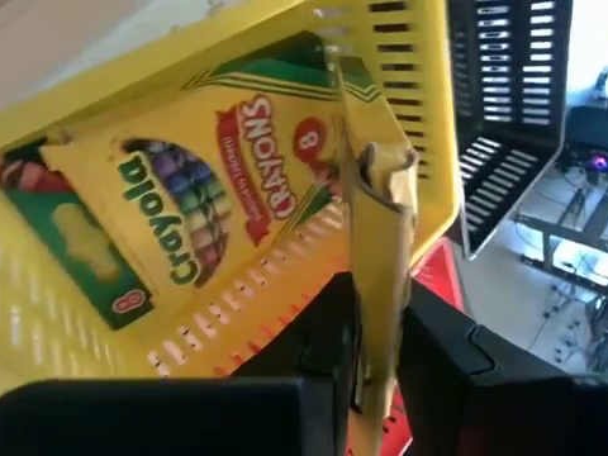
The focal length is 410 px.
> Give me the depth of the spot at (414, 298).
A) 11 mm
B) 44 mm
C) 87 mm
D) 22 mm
C)
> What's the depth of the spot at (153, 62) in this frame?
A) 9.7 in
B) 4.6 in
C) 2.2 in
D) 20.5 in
B)
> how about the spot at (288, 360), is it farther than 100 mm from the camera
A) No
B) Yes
A)
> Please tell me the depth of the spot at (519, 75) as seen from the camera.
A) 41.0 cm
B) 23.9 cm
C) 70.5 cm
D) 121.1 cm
B)
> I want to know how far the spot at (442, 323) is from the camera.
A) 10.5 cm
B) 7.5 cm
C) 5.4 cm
B)
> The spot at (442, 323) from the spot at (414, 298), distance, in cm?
1.3 cm
